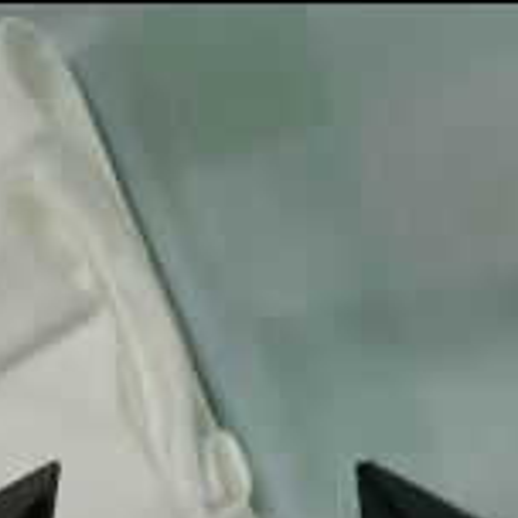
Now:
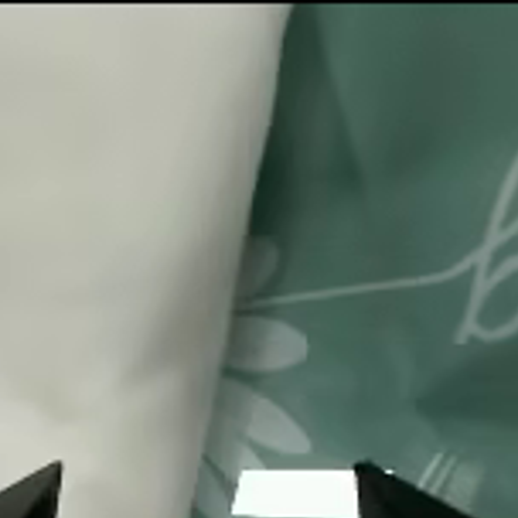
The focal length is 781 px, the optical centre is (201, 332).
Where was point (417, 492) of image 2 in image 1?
on the gripper
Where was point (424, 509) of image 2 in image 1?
on the gripper
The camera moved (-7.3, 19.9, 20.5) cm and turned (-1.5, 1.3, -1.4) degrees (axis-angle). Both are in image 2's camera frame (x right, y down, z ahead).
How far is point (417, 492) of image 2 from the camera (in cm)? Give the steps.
Match in image 1: it moves with the camera, so can't triangulate
Depth by eye ≈ 17.4 cm
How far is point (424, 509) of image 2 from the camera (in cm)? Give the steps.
Match in image 1: it moves with the camera, so can't triangulate
Depth by eye ≈ 16.1 cm
